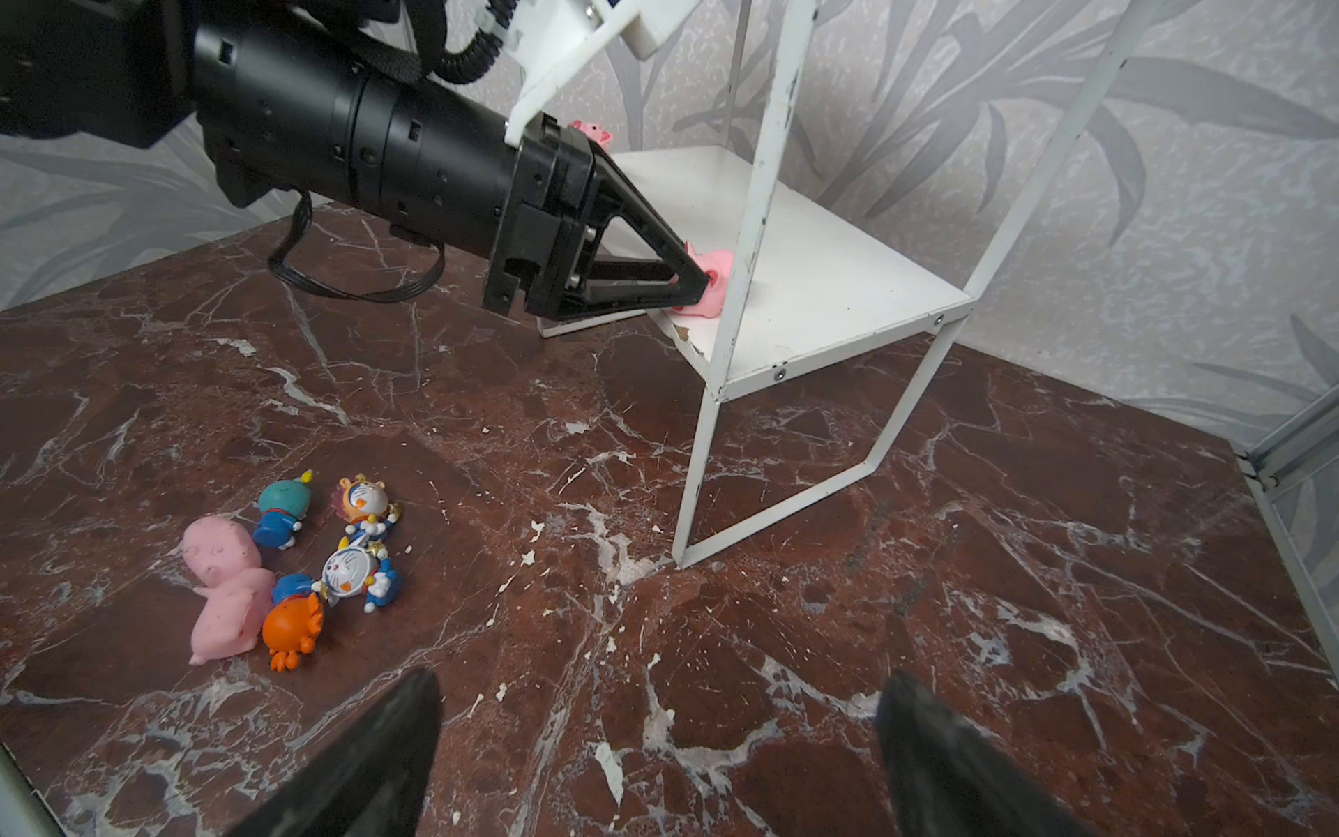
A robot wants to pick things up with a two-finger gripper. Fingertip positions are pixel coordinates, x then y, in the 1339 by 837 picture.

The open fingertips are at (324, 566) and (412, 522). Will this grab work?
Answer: Yes

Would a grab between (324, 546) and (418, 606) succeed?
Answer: Yes

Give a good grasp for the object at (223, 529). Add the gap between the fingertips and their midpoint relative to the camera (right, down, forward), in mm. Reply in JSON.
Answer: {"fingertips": [[181, 611], [318, 543]], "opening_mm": 74, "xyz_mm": [-255, 92, 302]}

